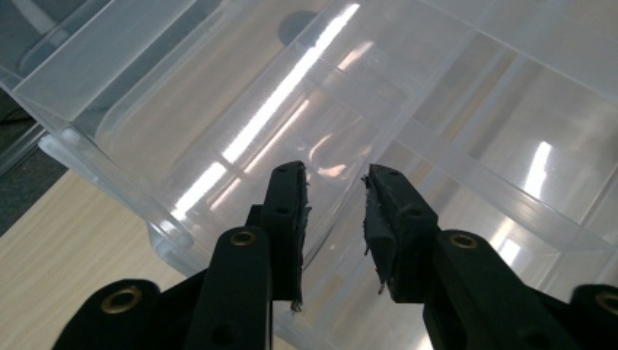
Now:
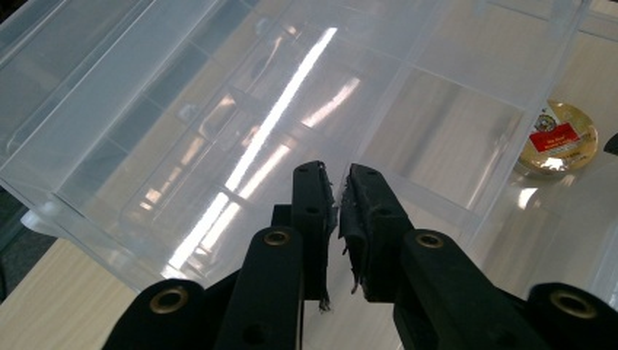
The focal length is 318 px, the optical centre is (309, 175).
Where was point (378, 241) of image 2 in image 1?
on the gripper
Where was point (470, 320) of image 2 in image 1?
on the gripper
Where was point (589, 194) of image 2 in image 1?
out of view
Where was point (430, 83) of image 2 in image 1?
[494, 65]
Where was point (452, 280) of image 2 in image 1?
on the gripper
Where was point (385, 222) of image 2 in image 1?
on the gripper
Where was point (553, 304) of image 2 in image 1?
on the gripper
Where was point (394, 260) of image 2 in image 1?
on the gripper
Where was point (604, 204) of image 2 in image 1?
out of view
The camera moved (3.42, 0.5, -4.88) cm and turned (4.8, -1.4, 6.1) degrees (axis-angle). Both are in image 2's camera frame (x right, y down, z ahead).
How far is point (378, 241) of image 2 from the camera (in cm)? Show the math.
In image 1: it moves with the camera, so can't triangulate
Depth: about 7.9 cm
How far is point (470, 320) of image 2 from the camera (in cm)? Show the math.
In image 1: it moves with the camera, so can't triangulate
Depth: about 5.1 cm
